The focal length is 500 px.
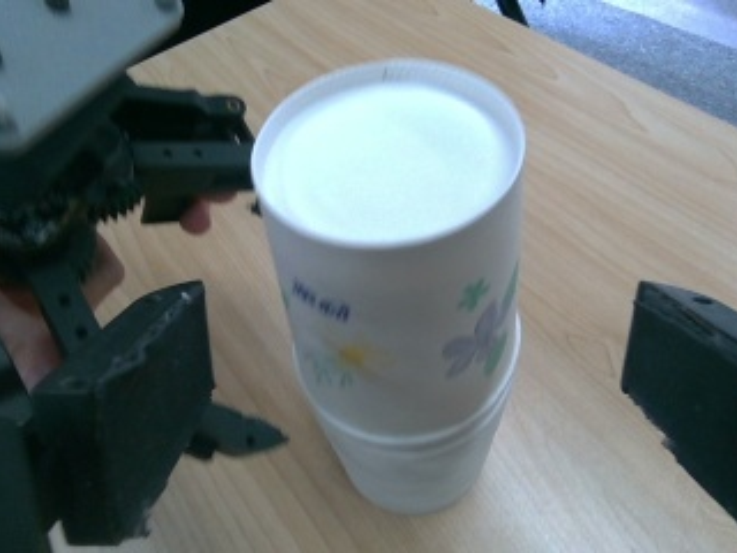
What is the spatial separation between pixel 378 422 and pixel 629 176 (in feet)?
0.922

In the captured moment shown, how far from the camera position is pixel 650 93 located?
1.238ft

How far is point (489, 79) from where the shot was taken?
16.03 inches

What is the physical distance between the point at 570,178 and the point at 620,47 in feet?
4.518

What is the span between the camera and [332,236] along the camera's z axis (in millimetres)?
96

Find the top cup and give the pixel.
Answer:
(392, 231)

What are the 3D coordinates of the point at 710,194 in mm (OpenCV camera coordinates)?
(219, -52, 317)

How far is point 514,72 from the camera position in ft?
1.342

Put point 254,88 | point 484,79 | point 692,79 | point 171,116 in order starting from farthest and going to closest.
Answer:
point 692,79 > point 254,88 > point 484,79 > point 171,116

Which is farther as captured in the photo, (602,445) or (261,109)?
(261,109)

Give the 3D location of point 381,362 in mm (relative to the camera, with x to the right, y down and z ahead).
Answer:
(3, 20, 118)

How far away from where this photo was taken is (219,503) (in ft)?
0.797

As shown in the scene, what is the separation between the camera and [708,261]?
11.41 inches

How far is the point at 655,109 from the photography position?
0.367 m

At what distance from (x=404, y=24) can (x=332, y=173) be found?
422mm

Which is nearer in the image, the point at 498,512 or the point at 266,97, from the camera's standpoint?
the point at 498,512

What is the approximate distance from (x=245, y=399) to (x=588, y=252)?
0.717 ft

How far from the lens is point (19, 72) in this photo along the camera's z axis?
99 millimetres
